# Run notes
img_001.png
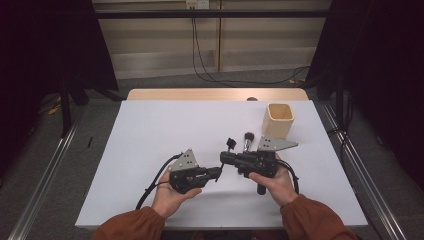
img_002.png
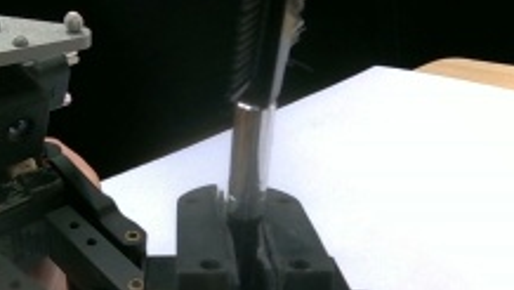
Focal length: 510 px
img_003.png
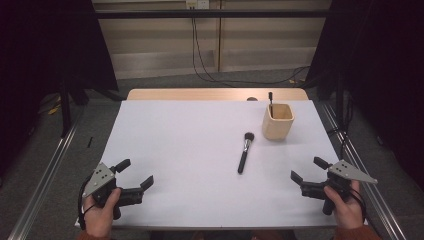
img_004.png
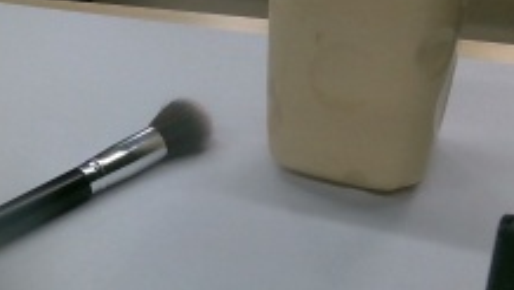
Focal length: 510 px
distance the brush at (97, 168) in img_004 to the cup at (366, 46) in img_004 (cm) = 14
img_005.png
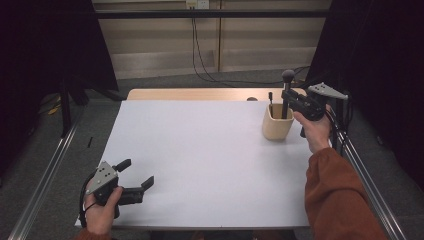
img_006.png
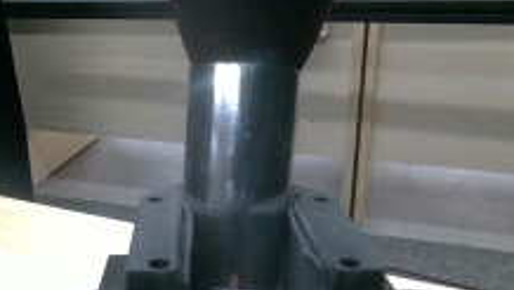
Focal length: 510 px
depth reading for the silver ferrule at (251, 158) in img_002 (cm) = 9
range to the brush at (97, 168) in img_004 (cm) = 26
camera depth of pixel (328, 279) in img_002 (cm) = 8
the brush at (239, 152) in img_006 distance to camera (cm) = 9
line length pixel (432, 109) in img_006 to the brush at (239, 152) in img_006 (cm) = 136
